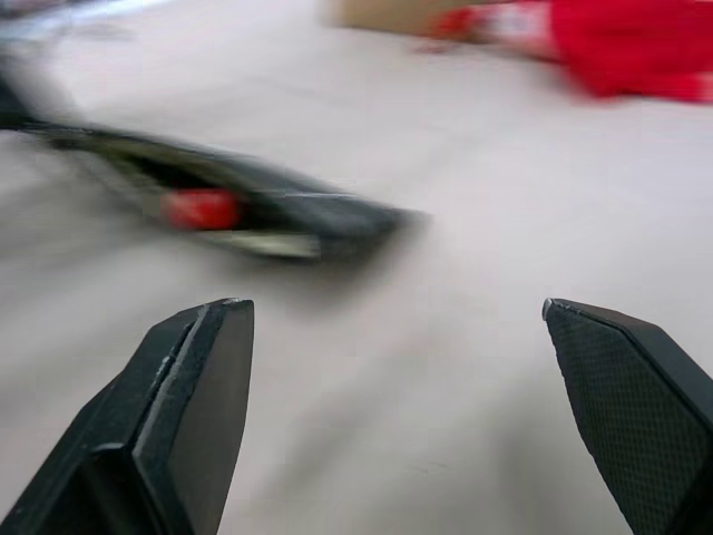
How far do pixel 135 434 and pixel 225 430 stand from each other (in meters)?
0.023

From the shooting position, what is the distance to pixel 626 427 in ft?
0.237

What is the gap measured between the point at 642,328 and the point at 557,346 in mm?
26

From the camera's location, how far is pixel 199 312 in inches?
3.11

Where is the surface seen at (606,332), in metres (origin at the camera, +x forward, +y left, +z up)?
(0.077, -0.045, -0.012)

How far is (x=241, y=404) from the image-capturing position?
89 mm

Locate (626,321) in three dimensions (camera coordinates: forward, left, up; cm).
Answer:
(7.7, -4.9, -1.0)

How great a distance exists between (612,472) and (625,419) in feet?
0.036

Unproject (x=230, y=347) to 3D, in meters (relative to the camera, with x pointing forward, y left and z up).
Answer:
(0.081, 0.022, -0.015)

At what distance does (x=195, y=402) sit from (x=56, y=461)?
0.018m

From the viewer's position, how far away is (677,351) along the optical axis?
0.070 metres

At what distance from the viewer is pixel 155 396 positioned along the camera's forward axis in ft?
0.197

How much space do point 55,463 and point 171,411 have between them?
0.049ft

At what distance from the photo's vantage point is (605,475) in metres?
0.079

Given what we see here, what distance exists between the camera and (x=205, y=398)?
0.067 meters

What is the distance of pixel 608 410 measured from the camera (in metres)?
0.078

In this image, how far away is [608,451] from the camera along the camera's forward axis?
78mm
